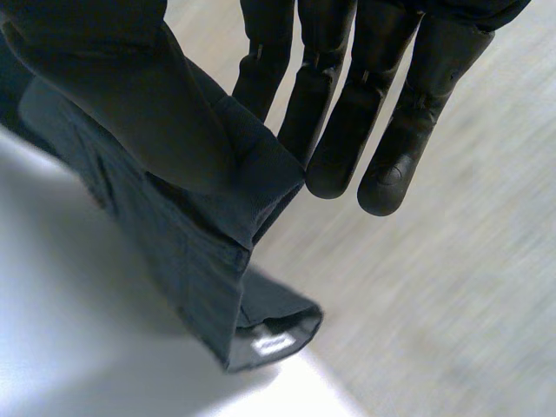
**Question:** From the camera's point of view, is the surface at (218, 77) or the surface at (228, 393) farther away?
**Answer:** the surface at (218, 77)

**Question:** How far is it from the surface at (368, 333) over to the surface at (218, 77), in cm? A rough figure will do.
**Answer:** approx. 56 centimeters

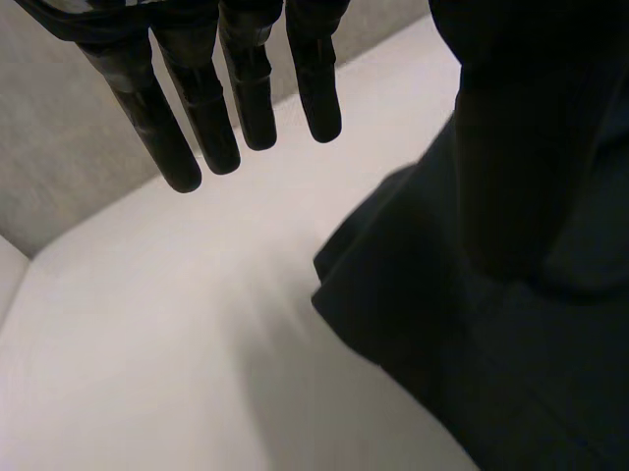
**Question:** From the camera's point of view, is the surface at (436, 106) or the surface at (75, 257) farther away?
**Answer:** the surface at (75, 257)

**Question:** How far is it from the surface at (302, 277) over to the surface at (218, 63), in cm? A rough figure will do.
**Answer:** approx. 46 centimeters

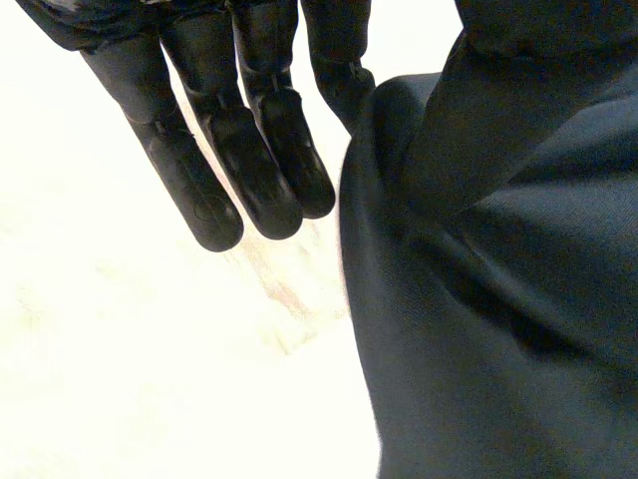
**Question:** How far is it from the surface at (30, 321) over to the surface at (107, 412), in cm? A rough figure will do.
**Answer:** approx. 16 centimeters

